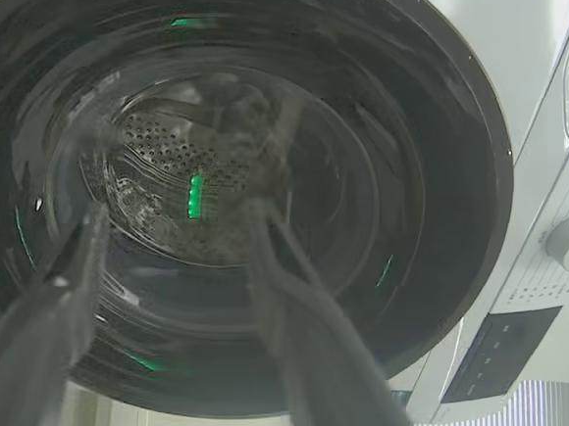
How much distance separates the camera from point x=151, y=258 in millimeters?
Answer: 527 millimetres
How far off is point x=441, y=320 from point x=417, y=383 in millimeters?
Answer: 181 millimetres
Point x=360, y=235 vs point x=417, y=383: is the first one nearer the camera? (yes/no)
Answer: yes
